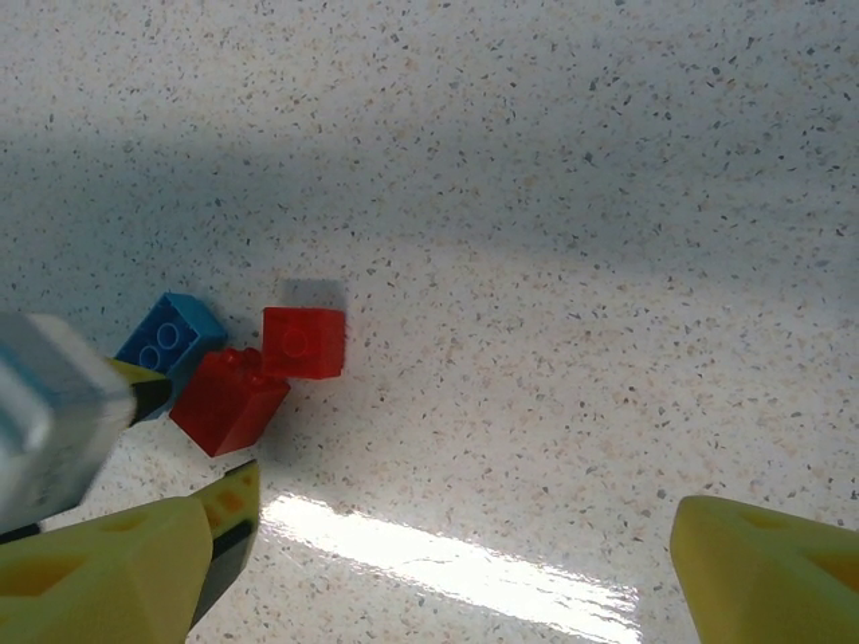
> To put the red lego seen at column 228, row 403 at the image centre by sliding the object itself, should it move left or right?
right
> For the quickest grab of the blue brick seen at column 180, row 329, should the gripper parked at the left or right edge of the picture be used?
left
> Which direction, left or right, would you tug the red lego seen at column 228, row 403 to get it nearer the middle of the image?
right
